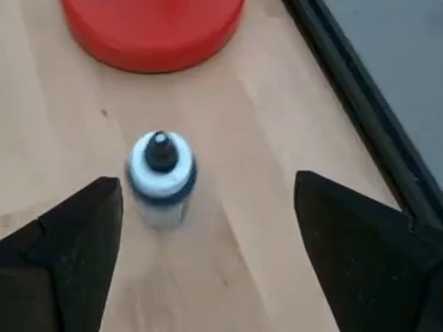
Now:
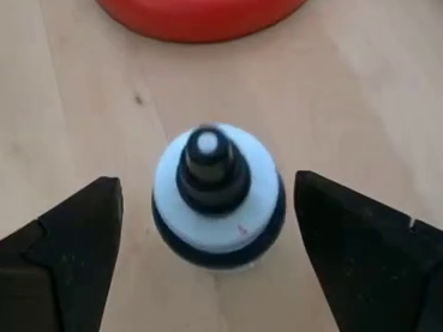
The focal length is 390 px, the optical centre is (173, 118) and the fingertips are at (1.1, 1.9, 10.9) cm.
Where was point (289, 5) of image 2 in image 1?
[210, 51]
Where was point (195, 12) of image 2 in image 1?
[146, 53]
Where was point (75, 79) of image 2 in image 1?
[57, 96]
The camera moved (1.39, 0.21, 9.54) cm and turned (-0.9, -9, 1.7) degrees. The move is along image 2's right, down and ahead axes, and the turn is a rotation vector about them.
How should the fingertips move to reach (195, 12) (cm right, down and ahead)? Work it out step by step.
Same point in image 1: (146, 53)
Lens distortion: small
Without the rotation = (146, 53) rotated by (0.9, 9, -1.7) degrees = (205, 47)
Shift in y = 47 − 12 = 35 px
Pixels from centre = 47 − 118 = -71 px
Depth = (focal length × move down − pixels from centre × move ahead) / shift = (390 × 0.21 − (-71) × 9.54) / 35 = (81.9 − (-677.34)) / 35 = 759.24 / 35 = 21.7 cm
Right of the camera = (x − centre x) × depth / focal length = (195 − 173) × 21.7 / 390 = 1.2 cm
Down from the camera = (y − centre y) × depth / focal length = (12 − 118) × 21.7 / 390 = -5.9 cm
Offset = (right, down, depth) − fingertips = (1.2, -5.9, 21.7) − (1.1, 1.9, 10.9) = (0.1, -7.8, 10.8) cm
Between the fingers? no
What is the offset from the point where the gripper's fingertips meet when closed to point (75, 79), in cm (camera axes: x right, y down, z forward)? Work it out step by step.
Same point in image 1: (57, 96)
Lens distortion: small
Without the rotation = (57, 96) rotated by (0.9, 9, -1.7) degrees = (120, 93)
Shift in x = 120 − 75 = 45 px
Pixels from centre = 120 − 173 = -53 px
Depth = (focal length × move right − pixels from centre × move ahead) / shift = (390 × 1.39 − (-53) × 9.54) / 45 = (542.1 − (-505.62)) / 45 = 1047.72 / 45 = 23.3 cm
Right of the camera = (x − centre x) × depth / focal length = (75 − 173) × 23.3 / 390 = -5.9 cm
Down from the camera = (y − centre y) × depth / focal length = (79 − 118) × 23.3 / 390 = -2.3 cm
Offset = (right, down, depth) − fingertips = (-5.9, -2.3, 23.3) − (1.1, 1.9, 10.9) = (-7.0, -4.2, 12.4) cm
Between the fingers? no
